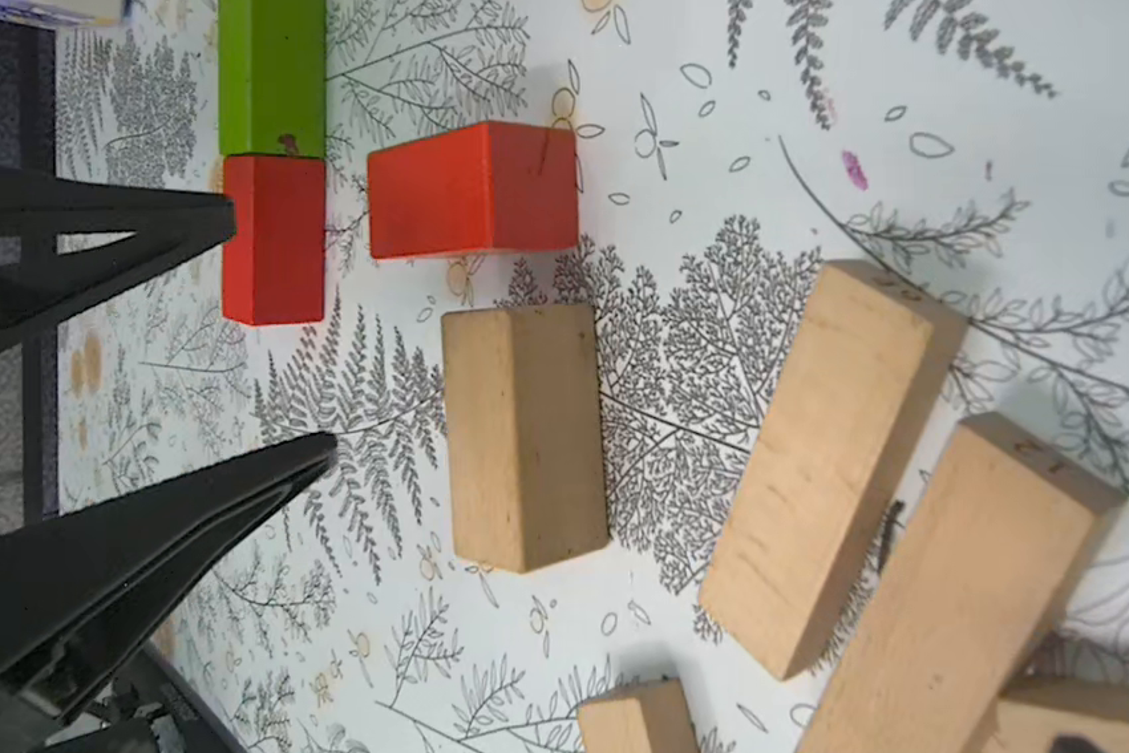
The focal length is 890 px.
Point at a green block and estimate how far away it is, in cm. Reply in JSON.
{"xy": [268, 4], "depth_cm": 32.0}
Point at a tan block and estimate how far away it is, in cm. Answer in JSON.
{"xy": [879, 336], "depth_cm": 15.8}
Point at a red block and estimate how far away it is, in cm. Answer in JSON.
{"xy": [472, 187], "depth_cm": 22.1}
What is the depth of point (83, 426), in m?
0.59
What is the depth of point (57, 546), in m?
0.17
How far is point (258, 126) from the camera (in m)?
0.32
